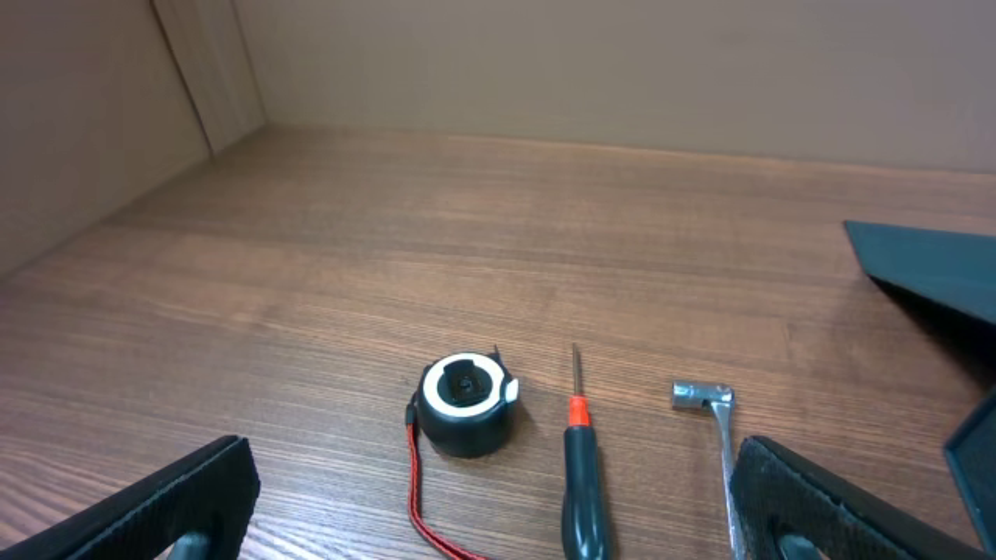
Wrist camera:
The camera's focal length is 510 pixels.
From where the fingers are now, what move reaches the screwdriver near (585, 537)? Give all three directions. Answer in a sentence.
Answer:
The move is 0.038 meters to the right, 0.126 meters down and 0.078 meters forward.
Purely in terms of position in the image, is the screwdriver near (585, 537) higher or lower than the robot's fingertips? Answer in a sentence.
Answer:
In the image, the screwdriver near (585, 537) appears lower than the robot's fingertips.
